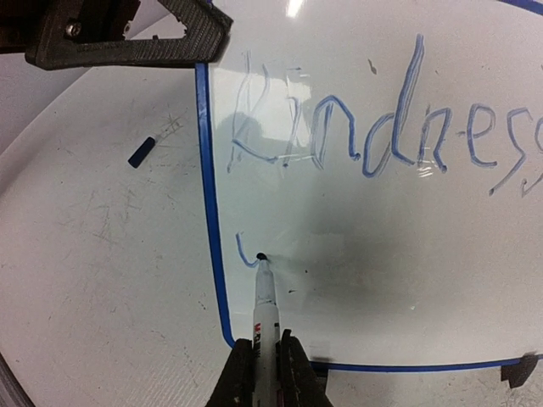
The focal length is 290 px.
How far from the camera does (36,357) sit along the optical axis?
19.3 centimetres

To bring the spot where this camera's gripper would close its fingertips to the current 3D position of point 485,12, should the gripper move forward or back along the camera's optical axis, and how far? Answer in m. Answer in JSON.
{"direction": "back", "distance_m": 0.018}

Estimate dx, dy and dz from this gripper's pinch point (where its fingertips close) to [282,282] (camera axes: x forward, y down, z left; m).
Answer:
(0.049, -0.012, -0.006)

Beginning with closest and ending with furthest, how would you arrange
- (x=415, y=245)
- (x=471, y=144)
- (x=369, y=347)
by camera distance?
(x=471, y=144) → (x=415, y=245) → (x=369, y=347)

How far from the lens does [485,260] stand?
0.115 metres

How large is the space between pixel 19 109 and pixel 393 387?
2.241 ft

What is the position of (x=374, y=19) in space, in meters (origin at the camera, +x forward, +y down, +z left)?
(0.090, -0.069, -0.041)

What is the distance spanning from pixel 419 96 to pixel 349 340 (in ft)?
0.432

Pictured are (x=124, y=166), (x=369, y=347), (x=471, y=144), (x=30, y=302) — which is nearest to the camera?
(x=471, y=144)

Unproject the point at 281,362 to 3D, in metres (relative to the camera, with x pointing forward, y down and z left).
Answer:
(0.078, 0.047, -0.005)

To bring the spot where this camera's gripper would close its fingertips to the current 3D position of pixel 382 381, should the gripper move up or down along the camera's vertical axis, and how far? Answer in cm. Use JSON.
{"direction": "down", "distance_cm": 7.4}

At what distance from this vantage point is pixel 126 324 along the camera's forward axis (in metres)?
0.211

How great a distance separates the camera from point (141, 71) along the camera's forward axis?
44.7 cm

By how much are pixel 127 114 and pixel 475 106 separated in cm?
40.9

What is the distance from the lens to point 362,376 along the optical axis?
0.173 metres

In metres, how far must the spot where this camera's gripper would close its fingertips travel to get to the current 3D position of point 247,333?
0.075

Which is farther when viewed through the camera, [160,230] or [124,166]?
[124,166]

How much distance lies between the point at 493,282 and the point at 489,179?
0.060m

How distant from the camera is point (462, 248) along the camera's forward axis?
0.379ft

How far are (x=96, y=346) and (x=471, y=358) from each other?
0.287 metres

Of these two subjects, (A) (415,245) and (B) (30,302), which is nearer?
(A) (415,245)

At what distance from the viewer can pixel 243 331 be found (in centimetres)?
16.2

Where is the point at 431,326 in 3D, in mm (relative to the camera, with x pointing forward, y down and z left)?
(136, 69, -94)

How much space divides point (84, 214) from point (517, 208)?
0.365 meters

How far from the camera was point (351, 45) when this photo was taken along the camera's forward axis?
9.6cm

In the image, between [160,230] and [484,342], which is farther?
[160,230]

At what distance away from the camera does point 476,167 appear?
10.1 cm
